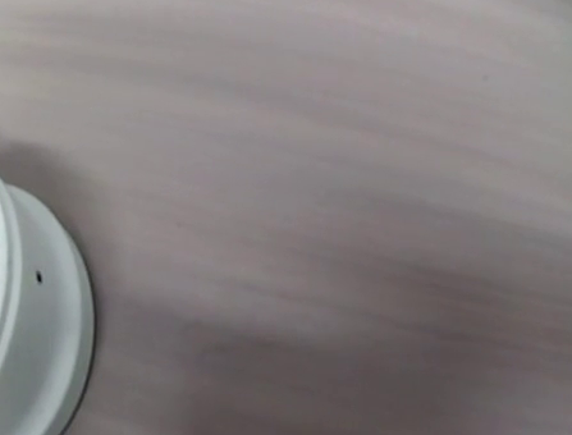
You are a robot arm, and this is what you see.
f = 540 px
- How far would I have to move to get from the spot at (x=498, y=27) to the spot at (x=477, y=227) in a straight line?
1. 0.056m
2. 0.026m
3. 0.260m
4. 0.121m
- 4.
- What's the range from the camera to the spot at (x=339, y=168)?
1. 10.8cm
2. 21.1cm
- 2.
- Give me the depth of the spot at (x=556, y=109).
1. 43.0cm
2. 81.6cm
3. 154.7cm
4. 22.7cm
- 4.
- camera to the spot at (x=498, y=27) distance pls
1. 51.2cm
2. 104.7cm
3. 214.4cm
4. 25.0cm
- 4.
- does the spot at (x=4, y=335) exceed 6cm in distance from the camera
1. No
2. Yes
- 2.
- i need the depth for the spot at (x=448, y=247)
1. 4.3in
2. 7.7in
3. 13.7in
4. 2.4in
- 2.
